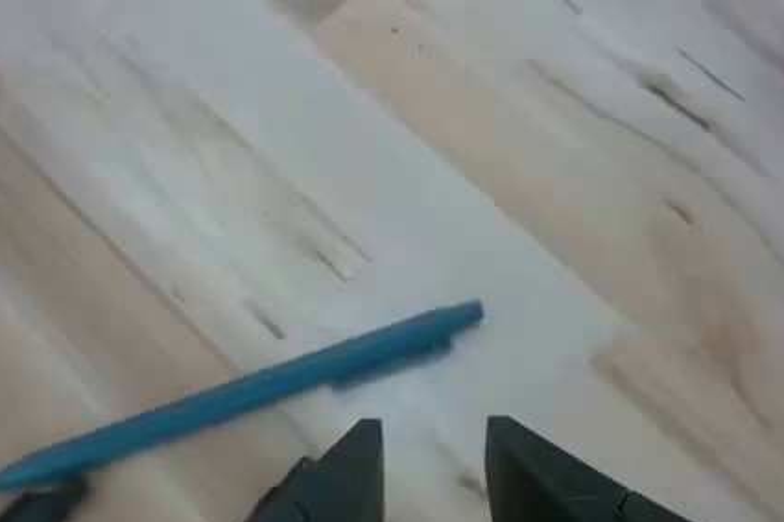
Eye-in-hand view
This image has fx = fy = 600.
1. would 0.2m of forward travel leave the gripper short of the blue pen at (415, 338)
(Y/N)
N.
